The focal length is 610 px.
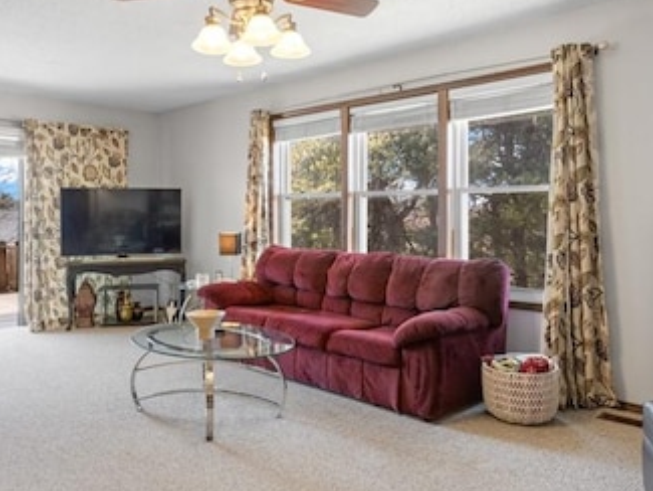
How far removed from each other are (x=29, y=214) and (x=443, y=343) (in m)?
4.83

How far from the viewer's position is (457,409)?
12.8 feet

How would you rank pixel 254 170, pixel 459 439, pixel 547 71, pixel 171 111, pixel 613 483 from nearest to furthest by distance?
pixel 613 483
pixel 459 439
pixel 547 71
pixel 254 170
pixel 171 111

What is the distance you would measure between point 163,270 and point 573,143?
15.3 ft

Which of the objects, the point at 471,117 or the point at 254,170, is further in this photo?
the point at 254,170

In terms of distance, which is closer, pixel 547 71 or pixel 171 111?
pixel 547 71

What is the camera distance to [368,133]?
541 centimetres

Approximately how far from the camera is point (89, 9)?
377cm

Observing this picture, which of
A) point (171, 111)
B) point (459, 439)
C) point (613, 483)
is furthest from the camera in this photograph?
point (171, 111)

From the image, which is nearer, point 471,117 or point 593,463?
point 593,463

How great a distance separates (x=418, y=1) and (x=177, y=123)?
4.30 m

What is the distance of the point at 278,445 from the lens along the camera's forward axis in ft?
10.7

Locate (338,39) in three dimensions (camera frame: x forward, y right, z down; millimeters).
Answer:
(4519, 83, -1546)

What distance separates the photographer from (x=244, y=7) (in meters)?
2.62

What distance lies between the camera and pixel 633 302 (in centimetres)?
388

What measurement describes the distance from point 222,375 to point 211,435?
1369 millimetres

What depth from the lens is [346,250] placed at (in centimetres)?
552

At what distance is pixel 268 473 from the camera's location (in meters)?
2.90

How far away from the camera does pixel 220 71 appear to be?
5.50m

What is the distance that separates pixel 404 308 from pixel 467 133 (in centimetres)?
146

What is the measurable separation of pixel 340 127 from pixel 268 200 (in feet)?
3.63

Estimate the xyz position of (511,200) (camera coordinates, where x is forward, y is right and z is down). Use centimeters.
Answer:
(458, 136, -34)

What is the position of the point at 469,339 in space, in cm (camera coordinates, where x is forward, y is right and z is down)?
(395, 90, 59)
